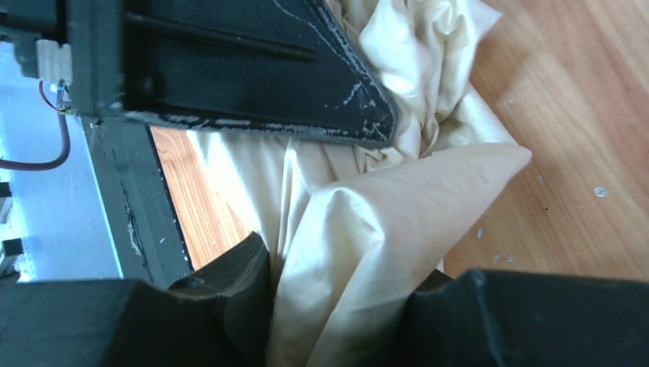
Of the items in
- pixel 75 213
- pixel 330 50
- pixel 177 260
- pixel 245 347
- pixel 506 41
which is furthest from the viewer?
pixel 75 213

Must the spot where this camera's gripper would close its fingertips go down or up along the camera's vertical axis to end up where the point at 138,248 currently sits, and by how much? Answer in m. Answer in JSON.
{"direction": "down", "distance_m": 0.044}

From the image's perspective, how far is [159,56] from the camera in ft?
0.256

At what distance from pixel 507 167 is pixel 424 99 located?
1.33 inches

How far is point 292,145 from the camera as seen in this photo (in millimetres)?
107

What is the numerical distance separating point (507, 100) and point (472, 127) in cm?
1.7

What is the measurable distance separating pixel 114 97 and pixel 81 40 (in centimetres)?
1.4

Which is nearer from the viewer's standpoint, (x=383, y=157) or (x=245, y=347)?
(x=245, y=347)

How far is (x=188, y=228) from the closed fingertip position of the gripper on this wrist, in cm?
14.6

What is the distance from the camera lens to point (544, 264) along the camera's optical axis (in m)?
0.116

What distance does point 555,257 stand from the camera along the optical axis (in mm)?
114

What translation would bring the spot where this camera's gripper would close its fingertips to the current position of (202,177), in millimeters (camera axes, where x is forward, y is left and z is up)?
(89, 80, 21)

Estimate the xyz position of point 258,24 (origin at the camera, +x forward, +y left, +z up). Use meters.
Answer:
(0.088, 0.017, 0.043)

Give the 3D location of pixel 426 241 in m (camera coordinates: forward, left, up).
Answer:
(0.083, -0.027, -0.015)

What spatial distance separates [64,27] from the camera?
0.077m

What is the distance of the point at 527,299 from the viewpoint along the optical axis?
32 mm

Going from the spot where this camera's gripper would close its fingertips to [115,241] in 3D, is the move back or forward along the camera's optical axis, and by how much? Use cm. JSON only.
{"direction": "forward", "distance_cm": 18.0}

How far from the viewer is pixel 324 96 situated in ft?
0.324

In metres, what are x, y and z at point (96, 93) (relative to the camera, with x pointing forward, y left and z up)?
(0.072, 0.050, 0.020)

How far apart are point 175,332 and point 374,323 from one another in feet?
0.144

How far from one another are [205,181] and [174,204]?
0.049 m

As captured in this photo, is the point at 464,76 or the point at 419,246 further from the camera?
the point at 464,76

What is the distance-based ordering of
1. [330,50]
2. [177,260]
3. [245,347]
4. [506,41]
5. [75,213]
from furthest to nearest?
[75,213]
[177,260]
[506,41]
[330,50]
[245,347]

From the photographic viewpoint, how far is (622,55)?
99mm

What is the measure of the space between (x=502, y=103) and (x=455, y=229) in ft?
0.197

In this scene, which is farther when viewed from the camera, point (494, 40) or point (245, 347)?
point (494, 40)

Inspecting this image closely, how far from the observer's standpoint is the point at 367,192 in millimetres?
84
